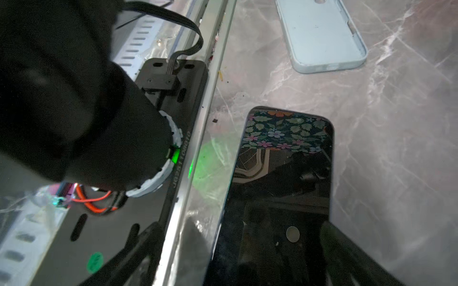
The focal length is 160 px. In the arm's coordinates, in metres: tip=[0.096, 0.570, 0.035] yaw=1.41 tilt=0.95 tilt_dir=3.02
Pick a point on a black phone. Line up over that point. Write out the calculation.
Black phone: pixel (279, 185)
Going straight down, the gripper lands at: (238, 229)
Gap right in the picture ≈ 0.031 m
Gap up in the picture ≈ 0.027 m
Picture right, in the arm's axes = (cos(yaw), sin(yaw)) = (cos(1.41), sin(1.41)) = (0.160, 0.987)
Picture up, in the arm's axes = (-sin(yaw), cos(yaw)) = (-0.987, 0.160)
Move = gap right · picture right + gap up · picture up = 0.031 · (0.160, 0.987) + 0.027 · (-0.987, 0.160) = (-0.022, 0.035) m
New position = tip + move = (0.096, 0.570) + (-0.022, 0.035) = (0.074, 0.605) m
Distance to move = √((-0.022)² + 0.035²) = 0.041 m
Lined up before the move (within 0.02 m)? 0.041 ≥ 0.02, so no
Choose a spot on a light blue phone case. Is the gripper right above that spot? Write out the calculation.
Light blue phone case: pixel (322, 37)
Going straight down, the gripper lands at: (238, 229)
Gap right in the picture ≈ 0.097 m
Gap up in the picture ≈ 0.182 m
Picture right, in the arm's axes = (cos(yaw), sin(yaw)) = (cos(1.41), sin(1.41)) = (0.160, 0.987)
Picture up, in the arm's axes = (-sin(yaw), cos(yaw)) = (-0.987, 0.160)
Move = gap right · picture right + gap up · picture up = 0.097 · (0.160, 0.987) + 0.182 · (-0.987, 0.160) = (-0.164, 0.125) m
New position = tip + move = (0.096, 0.570) + (-0.164, 0.125) = (-0.068, 0.695) m
Distance to move = √((-0.164)² + 0.125²) = 0.206 m
Lined up (within 0.02 m)? 0.206 ≥ 0.02, so no
